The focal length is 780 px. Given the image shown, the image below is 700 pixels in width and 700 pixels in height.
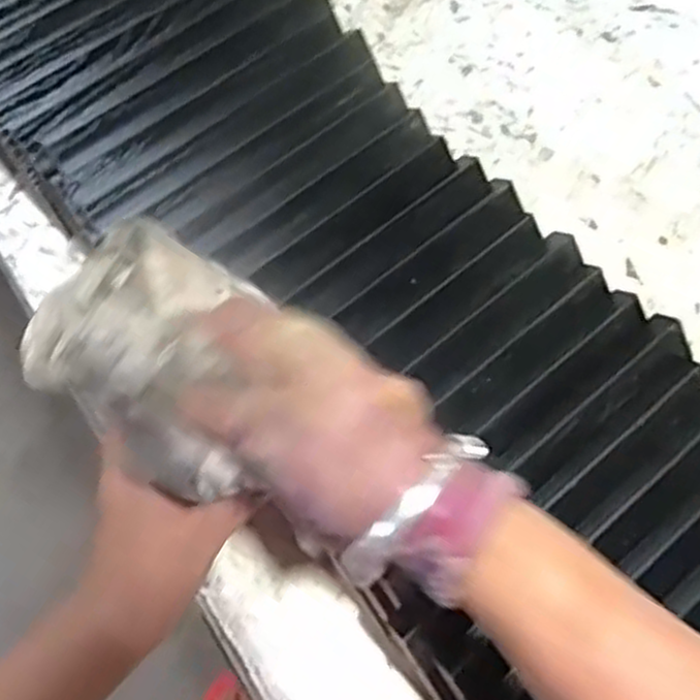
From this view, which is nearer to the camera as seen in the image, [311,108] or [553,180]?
[311,108]

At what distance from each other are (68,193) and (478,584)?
0.309 meters

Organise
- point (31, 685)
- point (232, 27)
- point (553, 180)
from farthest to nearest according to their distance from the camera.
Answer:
point (553, 180) → point (232, 27) → point (31, 685)

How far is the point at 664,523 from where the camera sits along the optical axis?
1.307 feet

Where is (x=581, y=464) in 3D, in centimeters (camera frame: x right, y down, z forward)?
(11.1, 5.4, 40.3)

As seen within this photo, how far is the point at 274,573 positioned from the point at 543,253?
23.1 centimetres

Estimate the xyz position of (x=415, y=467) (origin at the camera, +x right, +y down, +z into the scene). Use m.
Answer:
(0.021, 0.038, 0.271)

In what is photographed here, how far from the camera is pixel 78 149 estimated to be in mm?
441

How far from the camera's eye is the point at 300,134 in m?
0.453

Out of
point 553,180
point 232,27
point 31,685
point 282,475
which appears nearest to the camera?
point 282,475

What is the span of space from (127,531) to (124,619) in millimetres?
38

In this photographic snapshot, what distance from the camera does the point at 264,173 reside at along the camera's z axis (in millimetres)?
443

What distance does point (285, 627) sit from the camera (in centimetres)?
43.8

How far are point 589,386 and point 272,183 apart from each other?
0.663 feet

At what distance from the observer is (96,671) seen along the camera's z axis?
13.89 inches

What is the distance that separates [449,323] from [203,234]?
0.466 ft

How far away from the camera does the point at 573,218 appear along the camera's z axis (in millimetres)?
533

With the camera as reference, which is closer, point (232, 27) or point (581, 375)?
point (581, 375)

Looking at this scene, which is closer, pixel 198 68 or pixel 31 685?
pixel 31 685

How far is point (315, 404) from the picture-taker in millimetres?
277

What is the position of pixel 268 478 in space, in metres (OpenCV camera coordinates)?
(-0.029, 0.044, 0.277)

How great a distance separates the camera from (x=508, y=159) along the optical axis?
545mm

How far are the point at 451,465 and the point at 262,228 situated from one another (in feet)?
0.678
